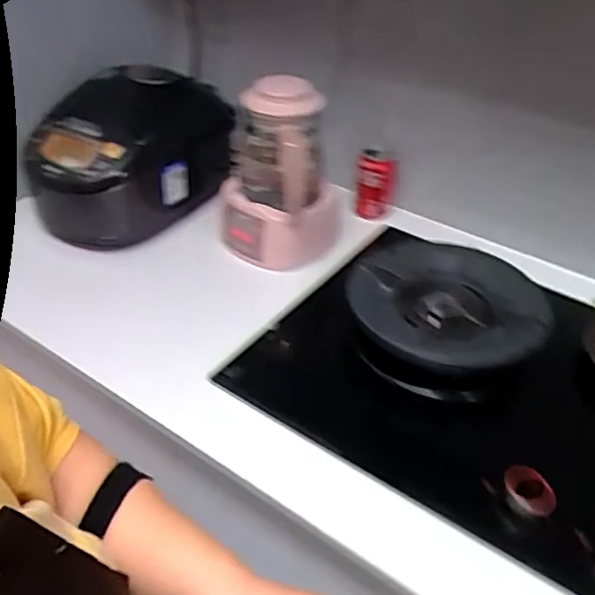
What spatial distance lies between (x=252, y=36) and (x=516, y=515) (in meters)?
0.92

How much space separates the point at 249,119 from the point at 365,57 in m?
0.33

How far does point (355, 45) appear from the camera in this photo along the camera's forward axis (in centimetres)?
106.1

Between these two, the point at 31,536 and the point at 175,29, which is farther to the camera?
the point at 175,29

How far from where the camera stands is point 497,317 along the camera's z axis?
78.0cm

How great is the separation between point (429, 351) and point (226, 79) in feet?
2.65

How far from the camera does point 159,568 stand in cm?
39.8

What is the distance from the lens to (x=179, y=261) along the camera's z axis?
968mm

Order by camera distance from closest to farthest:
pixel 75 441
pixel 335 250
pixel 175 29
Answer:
pixel 75 441 → pixel 335 250 → pixel 175 29

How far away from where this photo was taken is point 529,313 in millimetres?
780

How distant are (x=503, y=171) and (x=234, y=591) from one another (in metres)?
0.98

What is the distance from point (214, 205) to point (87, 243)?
0.21m

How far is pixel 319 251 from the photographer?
2.983ft

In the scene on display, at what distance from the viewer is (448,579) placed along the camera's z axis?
58.0 centimetres

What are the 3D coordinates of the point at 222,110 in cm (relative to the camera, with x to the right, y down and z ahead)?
(-13.0, -32.5, 107.0)

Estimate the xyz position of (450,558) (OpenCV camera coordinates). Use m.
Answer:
(0.148, 0.252, 0.593)

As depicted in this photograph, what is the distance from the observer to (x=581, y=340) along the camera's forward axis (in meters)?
0.78

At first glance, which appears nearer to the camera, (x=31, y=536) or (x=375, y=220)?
(x=31, y=536)

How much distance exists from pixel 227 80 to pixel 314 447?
0.86 meters

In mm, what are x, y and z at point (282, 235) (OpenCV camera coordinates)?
(-23, -92, 909)

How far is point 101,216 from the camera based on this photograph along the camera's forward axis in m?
0.97

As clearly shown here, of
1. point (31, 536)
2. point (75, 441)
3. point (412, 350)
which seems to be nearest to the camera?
point (31, 536)

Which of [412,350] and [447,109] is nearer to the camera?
[412,350]
